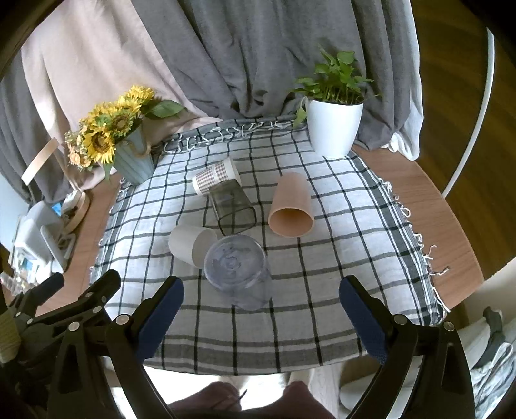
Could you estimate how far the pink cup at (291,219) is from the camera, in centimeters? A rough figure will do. It's 36 cm away.
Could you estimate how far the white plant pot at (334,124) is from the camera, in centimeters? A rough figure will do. It's 38 cm away.
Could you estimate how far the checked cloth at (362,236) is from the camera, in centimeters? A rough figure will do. It's 33 cm away.
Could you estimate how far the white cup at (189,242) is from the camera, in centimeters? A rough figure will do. It's 29 cm away.
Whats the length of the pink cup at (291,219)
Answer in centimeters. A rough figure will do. 12 cm.
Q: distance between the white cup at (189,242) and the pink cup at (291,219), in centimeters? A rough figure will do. They're about 18 cm apart.
